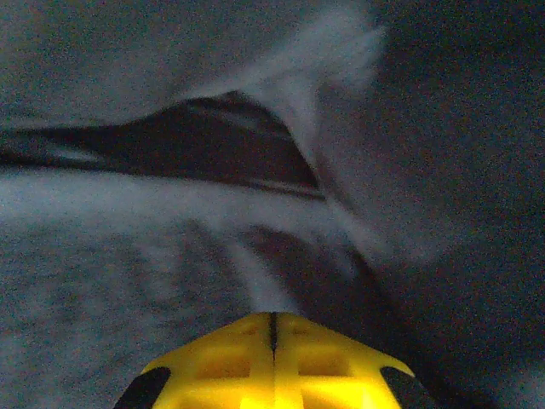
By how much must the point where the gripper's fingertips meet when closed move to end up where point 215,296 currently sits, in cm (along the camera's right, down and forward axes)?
(-2.9, 1.2, 8.0)

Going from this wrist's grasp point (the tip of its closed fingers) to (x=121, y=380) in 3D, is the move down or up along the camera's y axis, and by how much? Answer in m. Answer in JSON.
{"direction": "down", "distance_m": 0.036}

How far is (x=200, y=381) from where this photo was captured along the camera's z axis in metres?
0.06

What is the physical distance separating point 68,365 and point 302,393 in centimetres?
11.5

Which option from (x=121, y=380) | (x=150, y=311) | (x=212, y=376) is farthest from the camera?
(x=150, y=311)

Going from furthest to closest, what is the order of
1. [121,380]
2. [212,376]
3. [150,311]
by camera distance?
[150,311] → [121,380] → [212,376]

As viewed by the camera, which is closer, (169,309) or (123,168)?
(169,309)

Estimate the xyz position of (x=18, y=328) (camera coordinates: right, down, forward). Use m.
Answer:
(-0.098, 0.048, 0.129)

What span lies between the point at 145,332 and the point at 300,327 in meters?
0.10

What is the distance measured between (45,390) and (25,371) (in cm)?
1.0

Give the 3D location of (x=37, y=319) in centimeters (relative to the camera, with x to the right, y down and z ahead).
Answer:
(-9.3, 4.6, 13.4)

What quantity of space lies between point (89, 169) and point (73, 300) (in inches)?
2.76

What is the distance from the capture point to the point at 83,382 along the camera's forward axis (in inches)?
5.07

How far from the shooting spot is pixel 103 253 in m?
0.16

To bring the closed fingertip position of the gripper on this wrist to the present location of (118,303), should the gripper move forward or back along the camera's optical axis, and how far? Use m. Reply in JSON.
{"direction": "forward", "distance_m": 0.059}

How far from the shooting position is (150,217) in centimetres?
18.3

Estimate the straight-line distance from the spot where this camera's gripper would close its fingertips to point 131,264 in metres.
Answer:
0.10

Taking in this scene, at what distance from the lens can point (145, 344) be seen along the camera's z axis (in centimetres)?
14.6

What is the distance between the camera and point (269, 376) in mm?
62

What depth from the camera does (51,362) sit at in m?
0.13

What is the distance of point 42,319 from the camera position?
0.441 feet

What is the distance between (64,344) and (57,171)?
8.8 centimetres

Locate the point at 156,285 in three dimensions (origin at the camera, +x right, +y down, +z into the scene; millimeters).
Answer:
(-55, 39, 164)

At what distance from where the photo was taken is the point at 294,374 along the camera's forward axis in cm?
6.2

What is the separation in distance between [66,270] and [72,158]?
2.37 inches

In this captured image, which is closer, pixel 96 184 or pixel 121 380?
pixel 121 380

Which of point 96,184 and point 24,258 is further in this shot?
point 96,184
